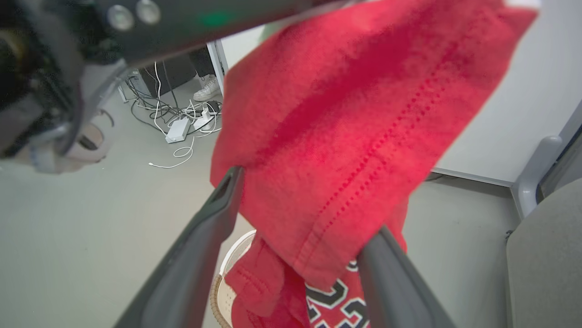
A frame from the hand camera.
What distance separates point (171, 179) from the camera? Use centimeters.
93.6
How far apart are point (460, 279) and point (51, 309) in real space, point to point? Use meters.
1.075
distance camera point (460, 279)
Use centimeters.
50.9
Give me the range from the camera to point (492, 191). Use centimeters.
68.5
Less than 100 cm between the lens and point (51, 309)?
yes
